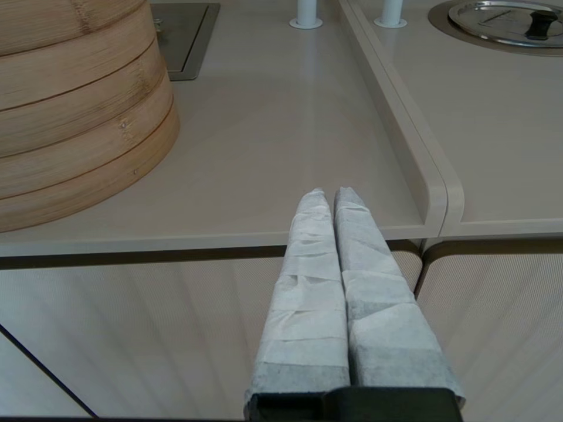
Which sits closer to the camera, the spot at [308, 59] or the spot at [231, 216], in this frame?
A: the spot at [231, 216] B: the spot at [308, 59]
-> A: the spot at [231, 216]
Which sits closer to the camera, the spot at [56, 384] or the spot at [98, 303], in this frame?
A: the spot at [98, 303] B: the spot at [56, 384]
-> A: the spot at [98, 303]
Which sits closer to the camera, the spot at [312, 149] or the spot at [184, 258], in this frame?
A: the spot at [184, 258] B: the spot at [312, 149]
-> A: the spot at [184, 258]
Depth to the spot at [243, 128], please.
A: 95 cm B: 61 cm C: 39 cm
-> C: 39 cm
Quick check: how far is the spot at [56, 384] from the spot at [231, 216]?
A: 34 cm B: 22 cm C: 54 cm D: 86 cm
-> A: 34 cm
